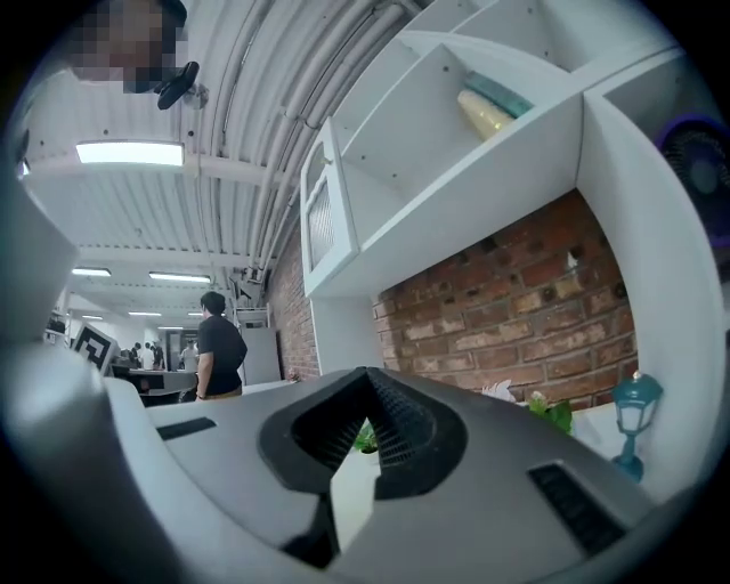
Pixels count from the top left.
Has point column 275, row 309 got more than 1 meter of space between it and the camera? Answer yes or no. Yes
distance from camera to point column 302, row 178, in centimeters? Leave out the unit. 69.3
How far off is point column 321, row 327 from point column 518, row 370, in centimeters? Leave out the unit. 57.6
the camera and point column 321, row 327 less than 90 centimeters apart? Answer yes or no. Yes
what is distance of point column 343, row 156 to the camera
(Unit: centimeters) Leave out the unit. 42.6
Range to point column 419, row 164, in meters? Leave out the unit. 0.479
